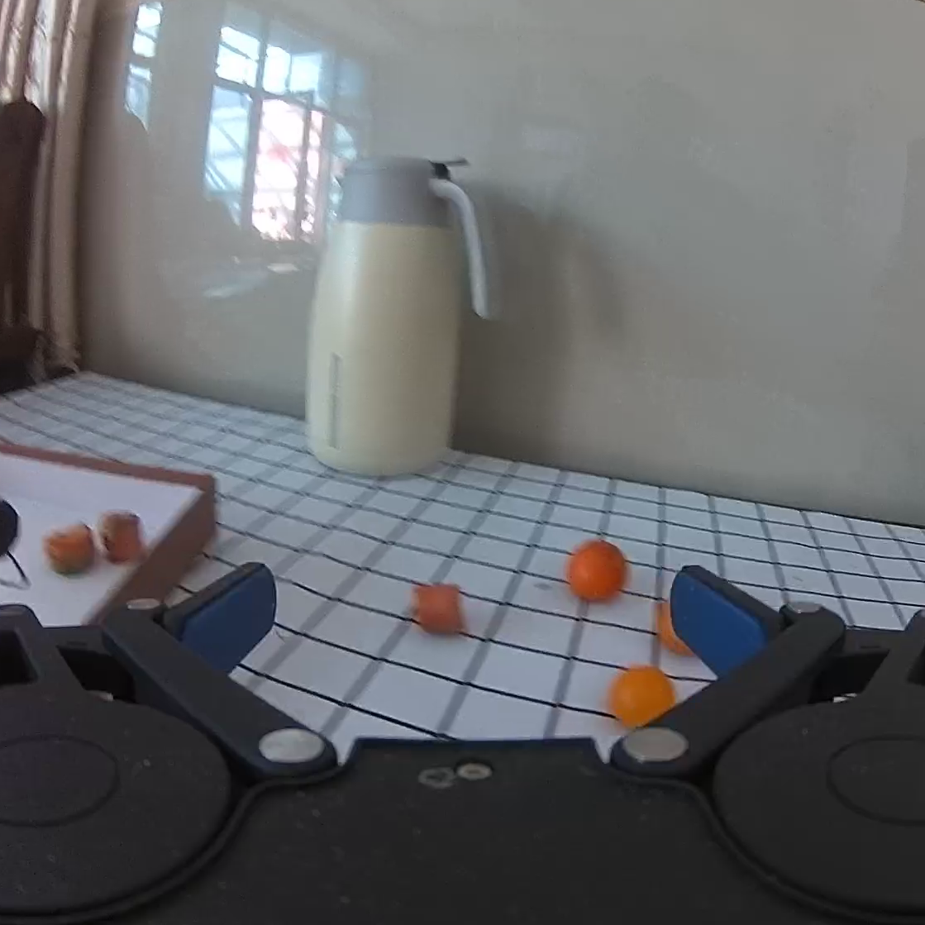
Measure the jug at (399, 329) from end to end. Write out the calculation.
True size ≈ 26.9 cm
Edge pixels: (387, 473), (414, 158)
Apparent size = √((414 − 387)² + (473 − 158)²) = 316 px
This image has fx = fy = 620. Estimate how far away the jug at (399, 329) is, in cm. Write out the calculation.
Depth = focal length × true size / apparent size = 620 × 26.9 / 316 = 52.8 cm
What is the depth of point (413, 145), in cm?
59.7
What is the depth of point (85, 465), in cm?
39.2
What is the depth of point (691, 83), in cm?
50.2
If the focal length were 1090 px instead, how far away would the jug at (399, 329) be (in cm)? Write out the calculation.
Depth = focal length × true size / apparent size = 1090 × 26.9 / 316 = 92.8 cm
